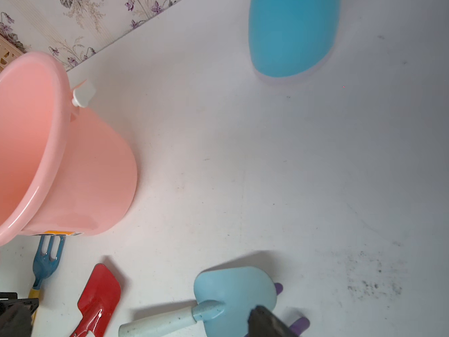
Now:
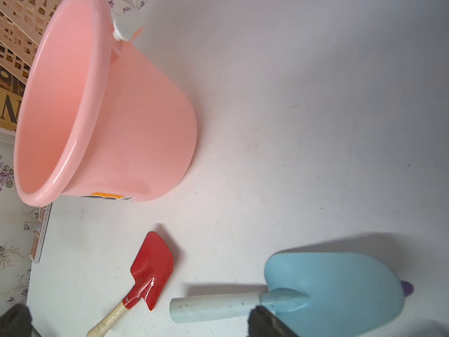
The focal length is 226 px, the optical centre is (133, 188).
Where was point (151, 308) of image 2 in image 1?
out of view
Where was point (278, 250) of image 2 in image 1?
[202, 270]
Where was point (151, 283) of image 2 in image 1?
[99, 315]
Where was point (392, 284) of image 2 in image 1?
[270, 286]
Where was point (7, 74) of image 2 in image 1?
out of view
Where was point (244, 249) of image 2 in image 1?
[178, 272]
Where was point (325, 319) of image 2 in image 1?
[236, 319]
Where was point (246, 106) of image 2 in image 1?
[174, 156]
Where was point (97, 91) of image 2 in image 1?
[58, 146]
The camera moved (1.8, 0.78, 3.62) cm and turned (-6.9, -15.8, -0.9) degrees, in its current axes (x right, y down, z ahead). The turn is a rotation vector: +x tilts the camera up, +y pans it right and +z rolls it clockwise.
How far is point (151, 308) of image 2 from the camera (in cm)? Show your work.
Same point in image 1: out of view, so can't triangulate
Depth by eye ~ 32.0 cm
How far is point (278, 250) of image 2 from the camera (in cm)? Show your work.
Same point in image 1: (202, 270)
Lens distortion: small, but non-square pixels can throw off triangulation
Depth by eye ~ 22.0 cm
